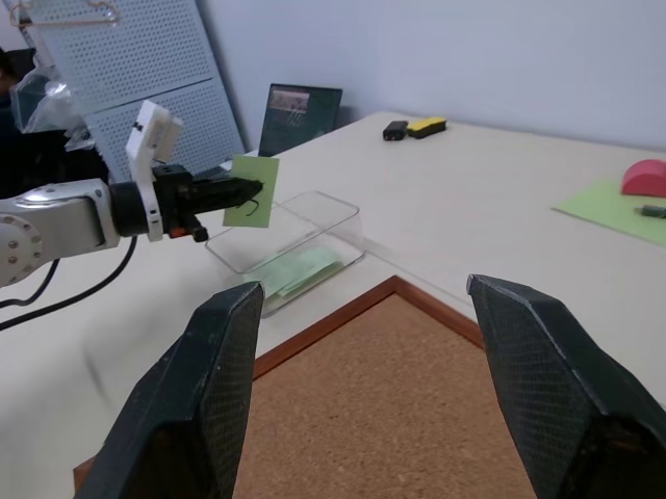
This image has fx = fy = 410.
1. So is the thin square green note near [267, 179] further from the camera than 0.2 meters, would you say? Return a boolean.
true
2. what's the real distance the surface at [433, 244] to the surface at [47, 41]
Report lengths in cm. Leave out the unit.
137.8
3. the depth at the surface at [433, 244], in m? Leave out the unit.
0.442
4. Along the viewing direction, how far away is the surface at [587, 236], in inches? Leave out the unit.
15.9
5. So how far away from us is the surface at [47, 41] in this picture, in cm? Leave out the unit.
121.6
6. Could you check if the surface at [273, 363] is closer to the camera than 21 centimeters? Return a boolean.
false
